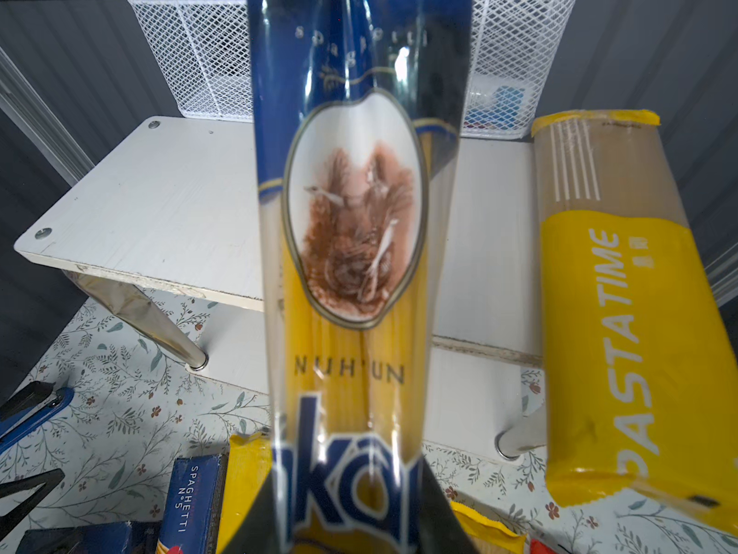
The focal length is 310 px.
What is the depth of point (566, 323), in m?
0.161
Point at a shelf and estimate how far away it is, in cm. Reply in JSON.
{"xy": [155, 201], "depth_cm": 28.1}
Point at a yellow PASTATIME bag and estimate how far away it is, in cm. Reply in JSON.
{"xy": [620, 312], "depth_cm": 15.6}
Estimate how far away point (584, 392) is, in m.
0.139
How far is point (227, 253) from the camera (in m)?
0.238
